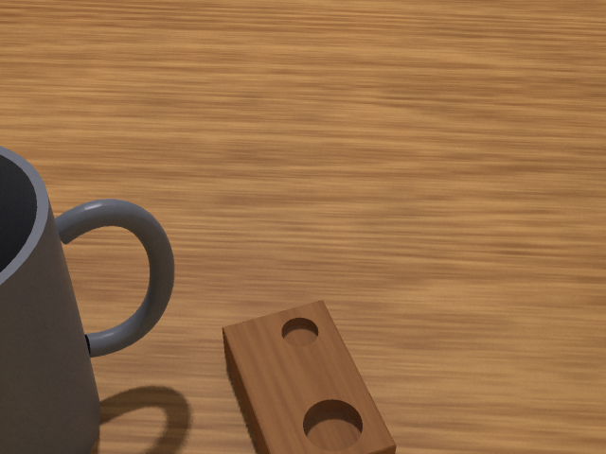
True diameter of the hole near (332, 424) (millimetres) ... 23
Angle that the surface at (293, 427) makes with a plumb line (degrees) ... 90
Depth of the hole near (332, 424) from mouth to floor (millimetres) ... 8
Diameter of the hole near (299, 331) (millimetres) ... 16
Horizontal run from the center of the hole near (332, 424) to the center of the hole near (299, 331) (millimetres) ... 48
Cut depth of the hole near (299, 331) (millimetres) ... 5
